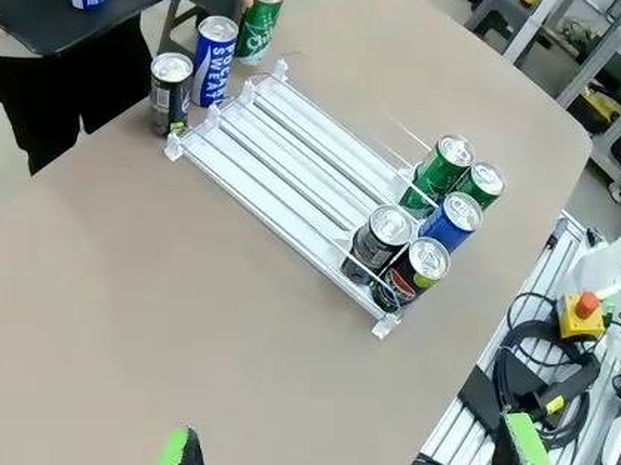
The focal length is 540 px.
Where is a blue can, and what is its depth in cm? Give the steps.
Location: (455, 218)
Edges: (437, 209), (469, 236)
Span in the image = √((469 − 437)² + (236 − 209)²) = 42 px
Real span ≈ 4.9 cm
Depth = focal length × real span / span in the image = 540 × 4.9 / 42 = 63.0 cm
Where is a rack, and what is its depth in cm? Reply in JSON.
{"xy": [269, 144], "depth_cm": 74.1}
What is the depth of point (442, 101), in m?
0.89
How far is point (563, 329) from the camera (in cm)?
89.6
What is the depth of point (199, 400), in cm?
58.0
